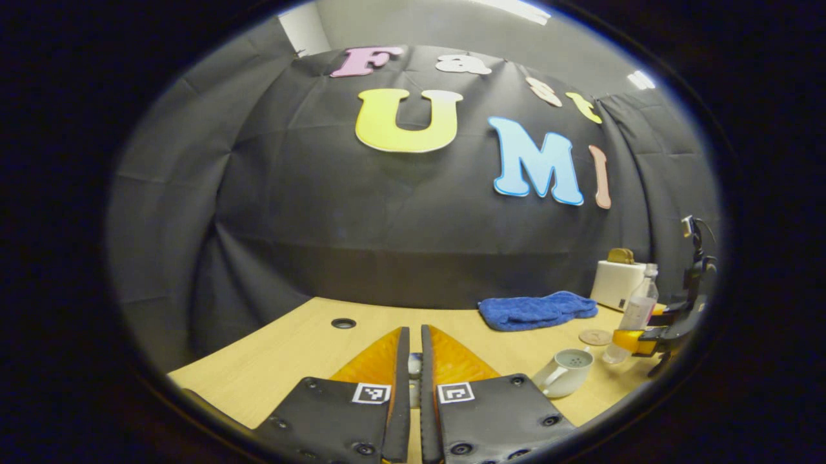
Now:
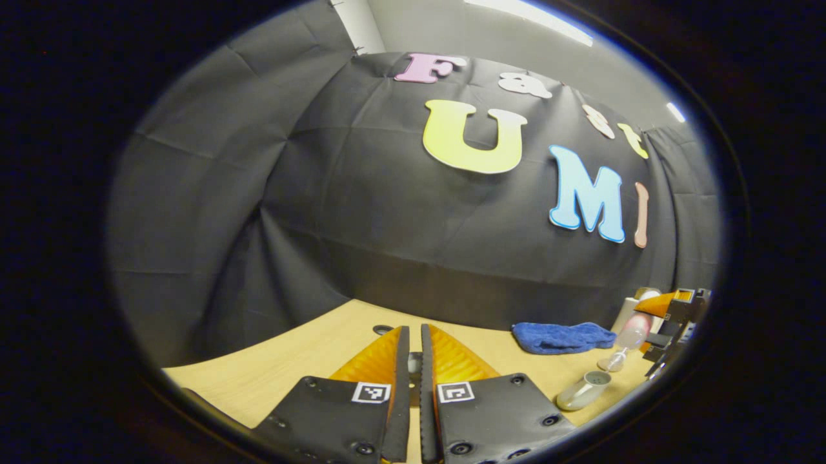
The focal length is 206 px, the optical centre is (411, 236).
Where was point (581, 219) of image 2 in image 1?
[530, 185]
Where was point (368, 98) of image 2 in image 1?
[304, 99]
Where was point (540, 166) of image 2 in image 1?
[480, 139]
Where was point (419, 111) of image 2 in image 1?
[352, 103]
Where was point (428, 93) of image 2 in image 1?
[363, 84]
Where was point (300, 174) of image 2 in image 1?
[245, 182]
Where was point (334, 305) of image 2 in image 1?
[297, 305]
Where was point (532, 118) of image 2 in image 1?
[469, 94]
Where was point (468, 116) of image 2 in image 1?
[401, 100]
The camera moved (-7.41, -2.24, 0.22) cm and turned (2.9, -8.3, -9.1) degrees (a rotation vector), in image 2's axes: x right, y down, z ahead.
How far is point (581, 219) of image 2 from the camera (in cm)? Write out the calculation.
In image 1: (530, 185)
Lens distortion: too large to triangulate
Depth ≈ 52.8 cm
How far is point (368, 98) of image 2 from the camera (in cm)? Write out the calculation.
In image 1: (304, 99)
Lens distortion: too large to triangulate
Depth ≈ 65.9 cm
